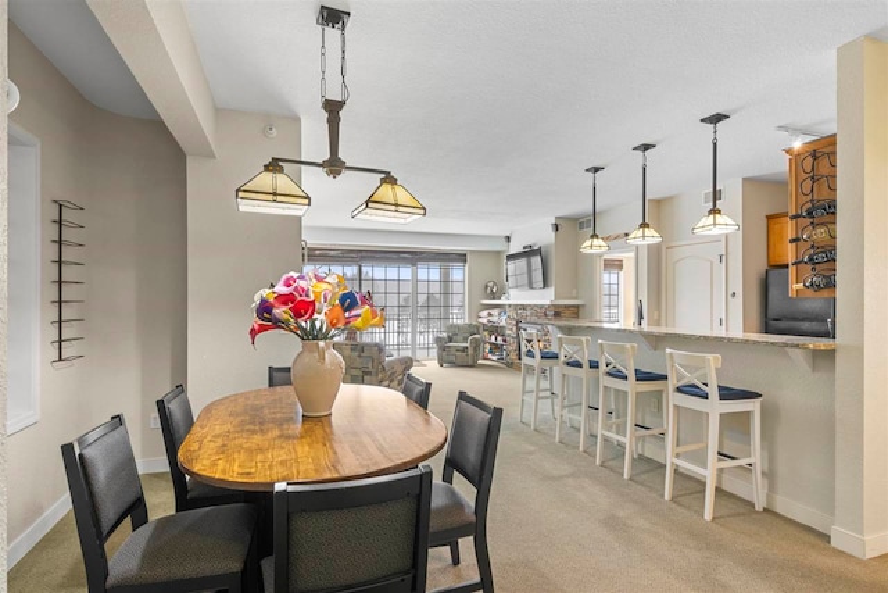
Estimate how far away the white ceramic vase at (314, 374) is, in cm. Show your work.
Endpoints: (317, 340), (317, 417)
Real size ≈ 30.2 cm
Size in the image = 417 − 340 = 77 px
Focal length ≈ 480 px
Distance = focal length × real size ÷ size in the image = 480 × 30.2 ÷ 77 = 188.3 cm
